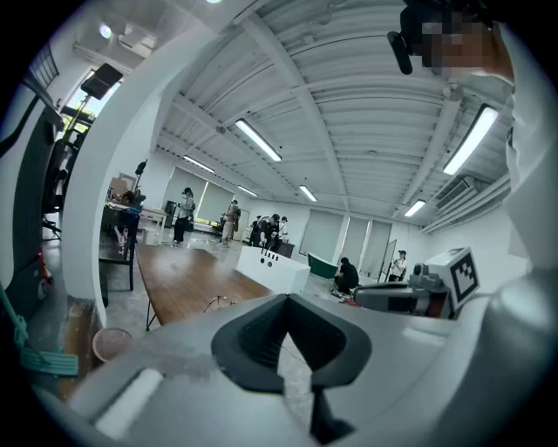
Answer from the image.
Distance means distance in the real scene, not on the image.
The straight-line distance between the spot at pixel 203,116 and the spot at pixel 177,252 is 2.56 m.
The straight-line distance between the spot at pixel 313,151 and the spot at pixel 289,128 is 0.71 m.
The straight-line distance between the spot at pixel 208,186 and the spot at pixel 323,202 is 4.28 m.
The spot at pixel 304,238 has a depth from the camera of 4.80 m.
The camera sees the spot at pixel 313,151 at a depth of 2.50 m.
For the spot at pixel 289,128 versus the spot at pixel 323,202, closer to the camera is the spot at pixel 289,128.
